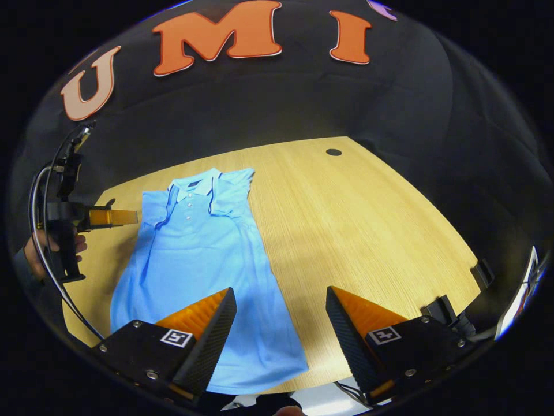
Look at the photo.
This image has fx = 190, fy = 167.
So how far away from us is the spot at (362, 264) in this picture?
260mm.
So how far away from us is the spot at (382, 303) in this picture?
204mm.
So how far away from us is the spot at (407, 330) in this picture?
54mm.
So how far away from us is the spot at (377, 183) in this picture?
419mm.
